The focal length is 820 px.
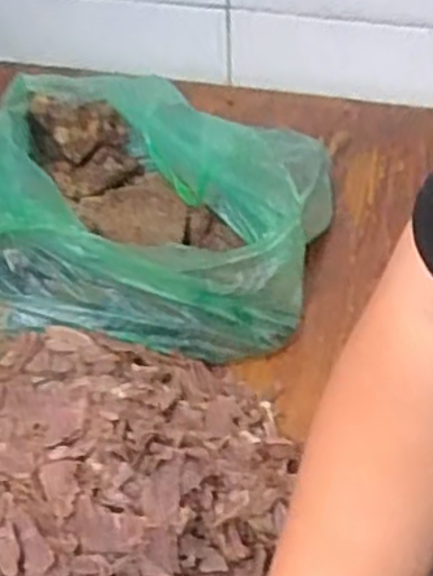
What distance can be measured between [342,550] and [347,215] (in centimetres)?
57.5

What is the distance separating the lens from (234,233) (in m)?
0.802

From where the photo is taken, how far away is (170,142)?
2.698 ft

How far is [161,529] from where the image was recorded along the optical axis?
20.86 inches

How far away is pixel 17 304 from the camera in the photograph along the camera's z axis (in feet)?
2.455

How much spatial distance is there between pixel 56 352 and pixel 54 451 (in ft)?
0.454

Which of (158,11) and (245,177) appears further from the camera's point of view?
(158,11)

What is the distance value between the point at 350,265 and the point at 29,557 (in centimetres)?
44.1

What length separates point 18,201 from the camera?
2.457 feet

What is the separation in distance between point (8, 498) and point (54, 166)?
0.450 meters

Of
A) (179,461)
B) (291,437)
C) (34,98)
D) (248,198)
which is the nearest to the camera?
(179,461)

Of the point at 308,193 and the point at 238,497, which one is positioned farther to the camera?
the point at 308,193

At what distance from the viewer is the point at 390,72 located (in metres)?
1.036

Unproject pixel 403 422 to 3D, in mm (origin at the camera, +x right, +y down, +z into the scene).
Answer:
(77, 56, 335)

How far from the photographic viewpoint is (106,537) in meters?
0.529

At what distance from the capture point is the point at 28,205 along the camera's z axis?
29.07 inches

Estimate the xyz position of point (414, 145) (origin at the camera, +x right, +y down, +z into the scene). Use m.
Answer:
(0.219, -0.155, 0.945)

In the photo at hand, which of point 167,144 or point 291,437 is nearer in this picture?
point 291,437

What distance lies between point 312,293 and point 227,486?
26.7 cm

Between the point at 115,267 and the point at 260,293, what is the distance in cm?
13.0

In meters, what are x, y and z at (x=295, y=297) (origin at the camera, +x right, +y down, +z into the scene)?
(0.072, 0.010, 0.757)

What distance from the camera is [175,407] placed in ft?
2.090

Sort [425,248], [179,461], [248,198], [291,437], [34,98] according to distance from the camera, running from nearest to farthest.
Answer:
[425,248] < [179,461] < [291,437] < [248,198] < [34,98]
